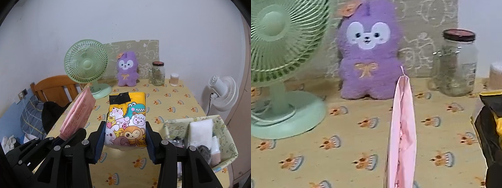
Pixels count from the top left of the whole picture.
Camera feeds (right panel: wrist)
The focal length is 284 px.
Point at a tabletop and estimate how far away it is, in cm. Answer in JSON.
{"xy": [277, 180], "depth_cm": 39.0}
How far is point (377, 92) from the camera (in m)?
0.600
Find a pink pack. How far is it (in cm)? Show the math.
Position in the image: (402, 153)
Opposite edges: (385, 171), (414, 174)
Size in pixels = sqrt((414 - 385)**2 + (174 - 171)**2) = 29 px
Physical size ~ 1.1 cm
Depth = focal length * physical size / size in pixels = 284 * 1.1 / 29 = 10.8 cm
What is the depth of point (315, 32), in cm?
42.1
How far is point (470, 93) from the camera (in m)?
0.638
